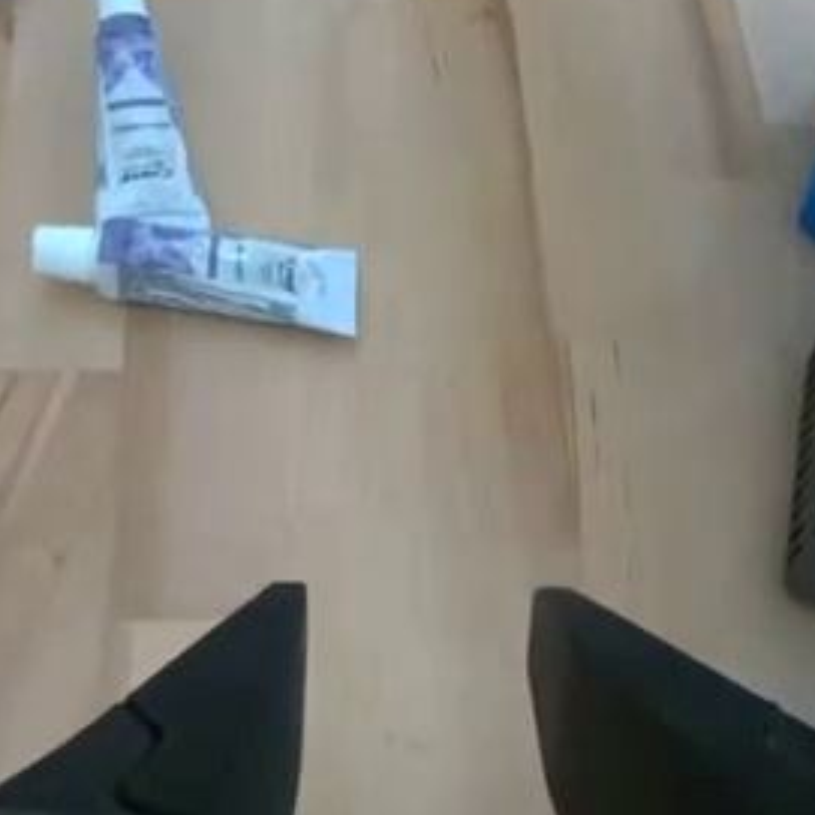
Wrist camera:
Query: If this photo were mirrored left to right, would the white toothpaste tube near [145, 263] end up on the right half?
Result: yes
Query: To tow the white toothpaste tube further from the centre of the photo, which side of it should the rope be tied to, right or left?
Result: left
